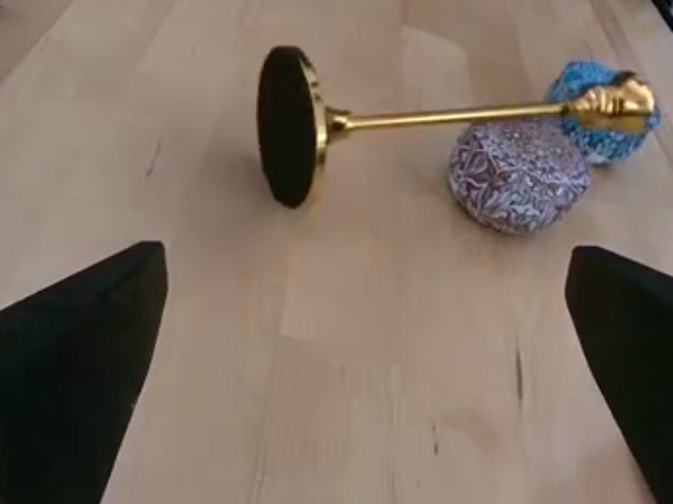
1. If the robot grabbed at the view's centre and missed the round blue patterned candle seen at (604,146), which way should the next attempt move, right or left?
right
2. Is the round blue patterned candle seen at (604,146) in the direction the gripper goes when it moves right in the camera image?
yes
